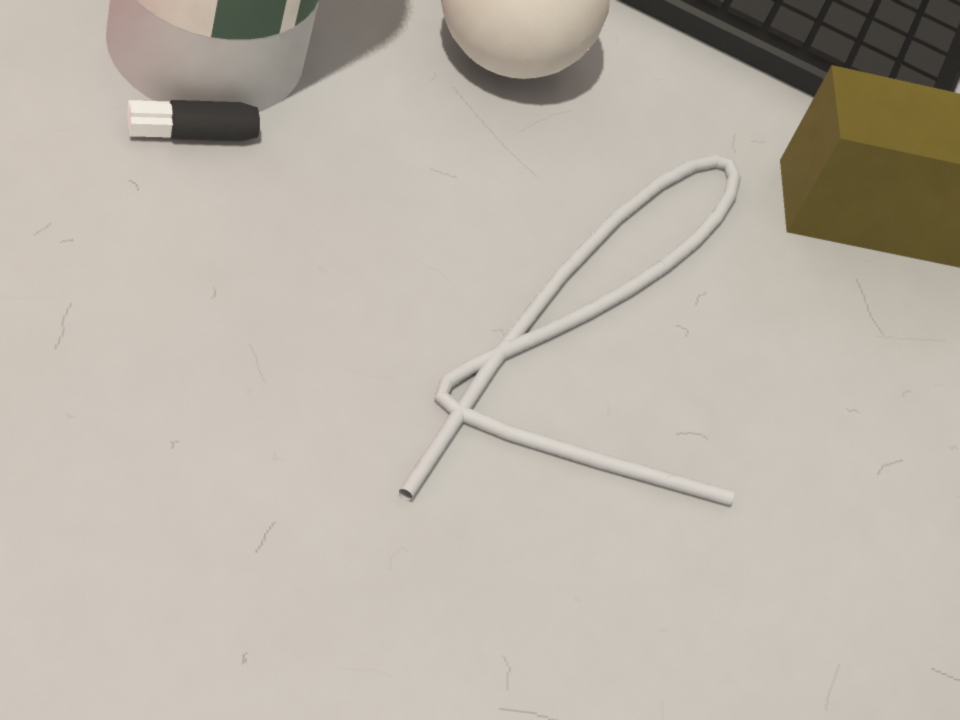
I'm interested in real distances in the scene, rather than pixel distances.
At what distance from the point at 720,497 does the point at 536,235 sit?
12.7 centimetres

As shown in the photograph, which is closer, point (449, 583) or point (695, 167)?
point (449, 583)

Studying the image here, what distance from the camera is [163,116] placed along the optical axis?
2.170 feet

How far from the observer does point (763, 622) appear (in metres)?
0.60

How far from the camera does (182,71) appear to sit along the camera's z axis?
664 millimetres

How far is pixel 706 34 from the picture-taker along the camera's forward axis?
0.77 m

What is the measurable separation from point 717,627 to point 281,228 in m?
0.21

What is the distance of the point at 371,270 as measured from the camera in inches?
25.81

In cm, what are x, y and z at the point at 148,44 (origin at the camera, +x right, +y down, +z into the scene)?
(-12.0, -11.4, 66.1)

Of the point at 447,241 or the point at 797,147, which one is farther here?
the point at 797,147

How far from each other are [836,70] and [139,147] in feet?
0.87

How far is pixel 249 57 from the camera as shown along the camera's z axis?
66.1 cm

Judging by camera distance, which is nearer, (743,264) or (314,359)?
(314,359)

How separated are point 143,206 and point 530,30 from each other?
6.34 inches

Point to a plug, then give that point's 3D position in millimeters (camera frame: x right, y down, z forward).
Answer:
(193, 120), at (-104, -87, 662)

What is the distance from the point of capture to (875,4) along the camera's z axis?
80.2cm

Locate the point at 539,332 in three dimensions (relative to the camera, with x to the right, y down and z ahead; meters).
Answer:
(0.021, -0.010, 0.651)

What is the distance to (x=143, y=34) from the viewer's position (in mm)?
659
